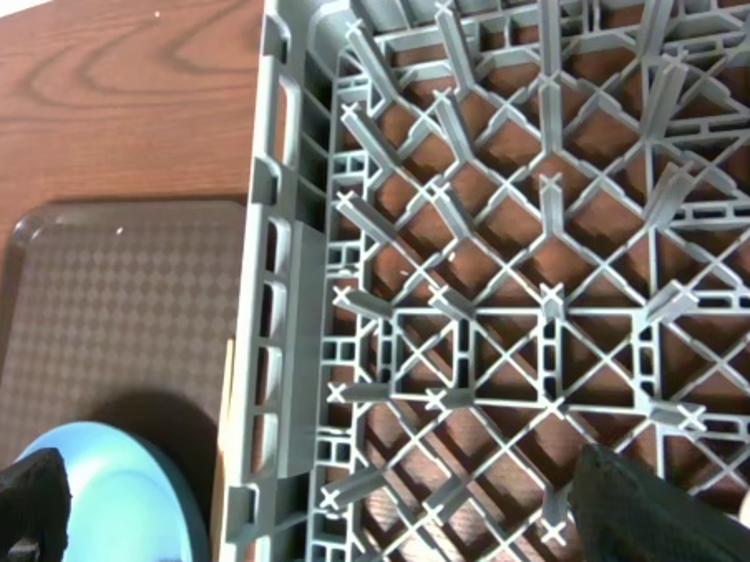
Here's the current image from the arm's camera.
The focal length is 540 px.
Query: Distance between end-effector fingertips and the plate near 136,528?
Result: 38.7 cm
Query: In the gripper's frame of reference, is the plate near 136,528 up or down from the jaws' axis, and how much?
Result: down 27.0 cm
